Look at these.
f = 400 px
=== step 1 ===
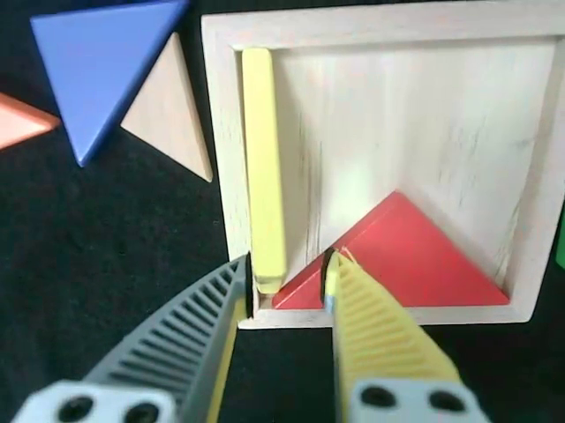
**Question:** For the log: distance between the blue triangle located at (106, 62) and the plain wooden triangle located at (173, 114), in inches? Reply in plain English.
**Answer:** Just about 0.9 inches.

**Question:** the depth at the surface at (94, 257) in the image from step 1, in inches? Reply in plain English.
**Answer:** Around 6.3 inches.

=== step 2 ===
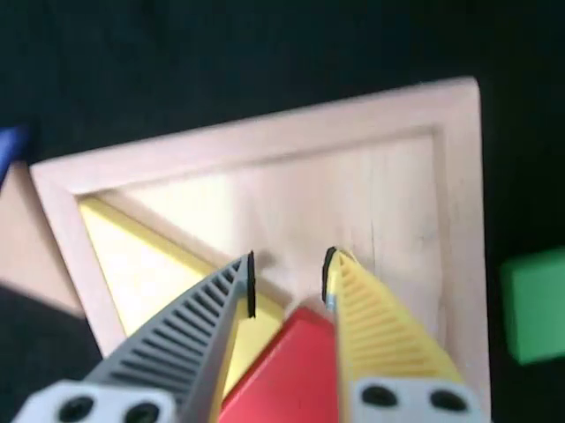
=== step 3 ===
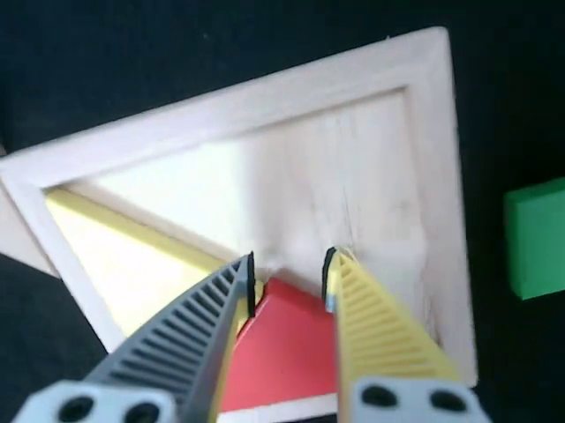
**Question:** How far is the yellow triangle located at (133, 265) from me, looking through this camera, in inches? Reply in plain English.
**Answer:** 4.9 inches from the camera.

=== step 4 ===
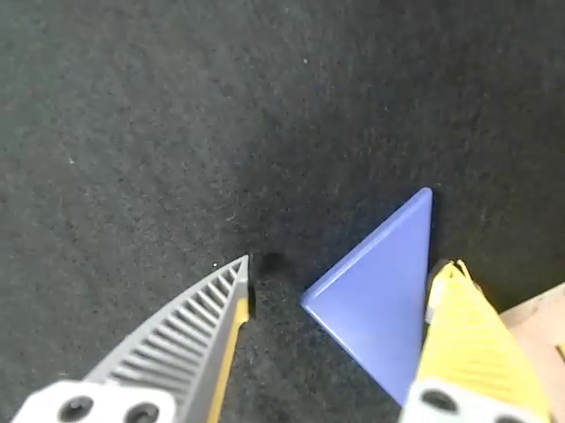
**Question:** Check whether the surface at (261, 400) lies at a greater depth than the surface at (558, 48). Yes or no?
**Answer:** Yes

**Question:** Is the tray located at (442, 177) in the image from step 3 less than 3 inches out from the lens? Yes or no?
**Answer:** No

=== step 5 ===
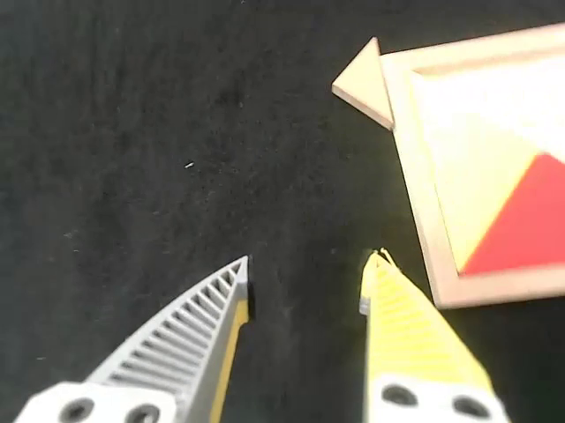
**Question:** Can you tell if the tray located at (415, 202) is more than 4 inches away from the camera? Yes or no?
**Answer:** Yes

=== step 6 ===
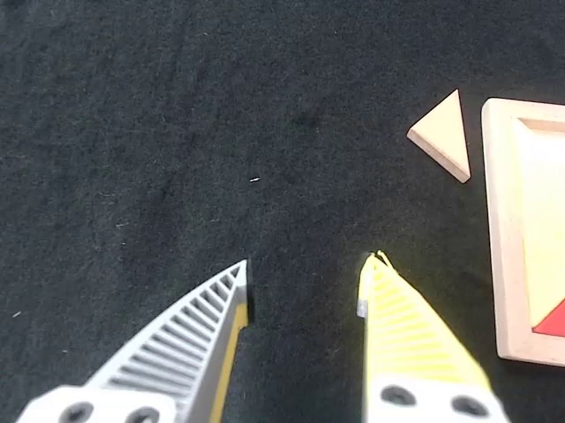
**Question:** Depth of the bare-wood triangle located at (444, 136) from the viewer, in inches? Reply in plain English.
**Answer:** Approximately 7.5 inches.

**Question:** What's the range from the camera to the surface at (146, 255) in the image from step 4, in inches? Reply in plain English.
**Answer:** Maybe 5.1 inches.

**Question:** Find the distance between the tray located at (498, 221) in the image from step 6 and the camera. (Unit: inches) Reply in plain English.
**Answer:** 6.9 inches or so.

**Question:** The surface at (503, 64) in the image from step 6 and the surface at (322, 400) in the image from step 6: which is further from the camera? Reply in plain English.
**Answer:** Probably the surface at (503, 64) in the image from step 6.

